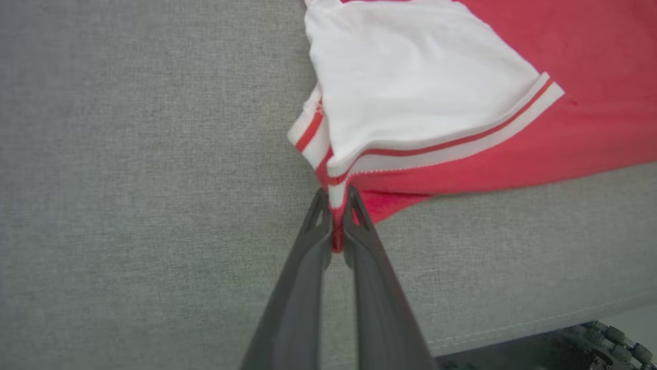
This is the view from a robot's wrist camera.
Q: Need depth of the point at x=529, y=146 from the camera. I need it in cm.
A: I'd estimate 15.7 centimeters.
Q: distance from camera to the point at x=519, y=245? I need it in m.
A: The point at x=519, y=245 sits about 0.147 meters away.
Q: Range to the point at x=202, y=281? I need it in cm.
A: Somewhere near 12.2 centimeters.
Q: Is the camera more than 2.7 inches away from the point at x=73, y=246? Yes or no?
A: yes
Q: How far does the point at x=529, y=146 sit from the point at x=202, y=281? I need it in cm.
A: 20.5 centimeters
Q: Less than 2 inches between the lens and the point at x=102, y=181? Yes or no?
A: no
